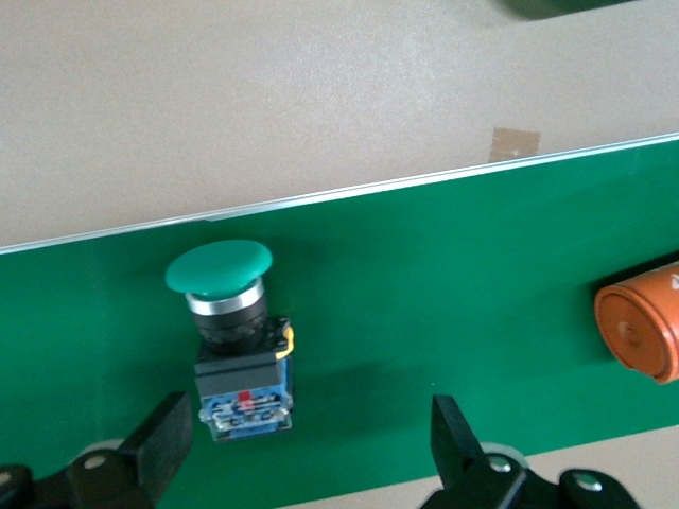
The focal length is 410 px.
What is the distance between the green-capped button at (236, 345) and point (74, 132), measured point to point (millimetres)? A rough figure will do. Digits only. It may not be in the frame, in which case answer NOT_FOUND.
158
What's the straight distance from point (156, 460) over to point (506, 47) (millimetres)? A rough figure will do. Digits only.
257
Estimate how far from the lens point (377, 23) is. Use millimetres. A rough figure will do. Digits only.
221
